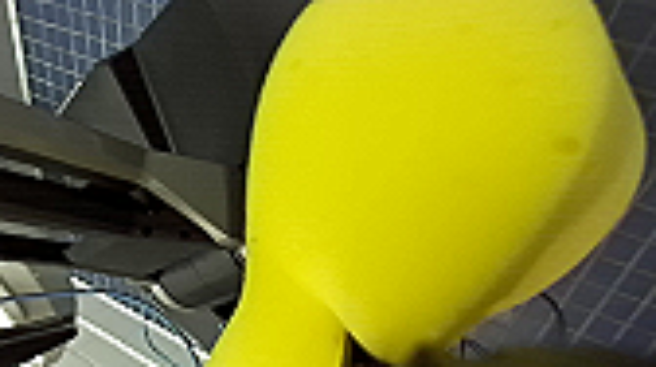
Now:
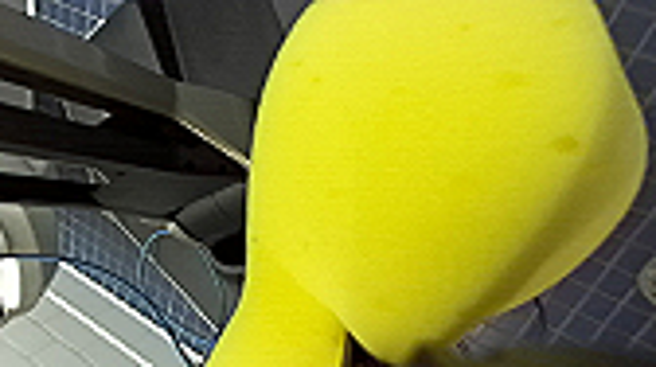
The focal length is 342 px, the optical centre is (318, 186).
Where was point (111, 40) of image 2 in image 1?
[90, 103]
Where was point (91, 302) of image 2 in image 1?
[120, 324]
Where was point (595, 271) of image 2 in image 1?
[613, 273]
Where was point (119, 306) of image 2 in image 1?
[147, 326]
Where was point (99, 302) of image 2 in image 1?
[129, 325]
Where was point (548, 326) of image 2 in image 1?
[567, 328]
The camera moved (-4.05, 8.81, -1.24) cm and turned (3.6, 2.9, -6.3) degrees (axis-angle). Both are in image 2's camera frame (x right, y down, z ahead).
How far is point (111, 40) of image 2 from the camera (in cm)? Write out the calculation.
In image 1: (90, 103)
Lens distortion: small
Corrected for the turn = (90, 103) rotated by (-3.6, -2.9, 6.3) degrees = (78, 97)
Disparity in y = 97 - 40 = 57 px
Pixels from centre = 97 - 186 = -89 px
Depth = (focal length * move down - pixels from centre * move ahead) / disparity = (342 * 8.81 - (-89) * (-1.24)) / 57 = (3013.02 - 110.36) / 57 = 2902.66 / 57 = 50.9 cm
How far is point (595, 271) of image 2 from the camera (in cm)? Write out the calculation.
In image 1: (613, 273)
Lens distortion: small
Corrected for the turn = (613, 273) rotated by (-3.6, -2.9, 6.3) degrees = (578, 323)
Disparity in y = 323 - 271 = 52 px
Pixels from centre = 323 - 186 = 137 px
Depth = (focal length * move down - pixels from centre * move ahead) / disparity = (342 * 8.81 - 137 * (-1.24)) / 52 = (3013.02 - (-169.88)) / 52 = 3182.9 / 52 = 61.2 cm
